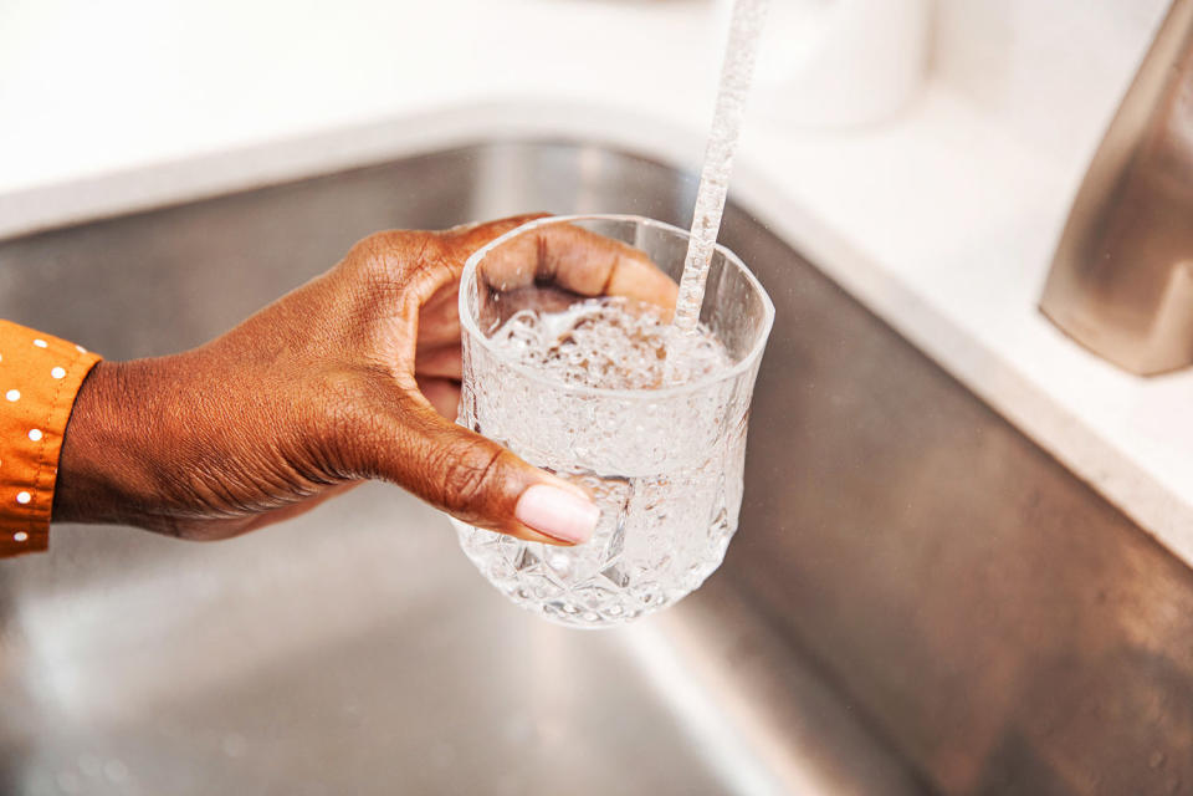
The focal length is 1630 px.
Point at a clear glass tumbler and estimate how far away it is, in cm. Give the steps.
Location: (610, 432)
Edges: (588, 215), (629, 618)
Size in the image = √((629 − 588)² + (618 − 215)²) = 405 px
True size ≈ 10.8 cm
Depth = focal length × true size ÷ size in the image = 1630 × 10.8 ÷ 405 = 43.5 cm
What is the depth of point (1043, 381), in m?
0.520
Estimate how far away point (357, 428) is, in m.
0.460
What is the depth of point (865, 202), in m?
0.594
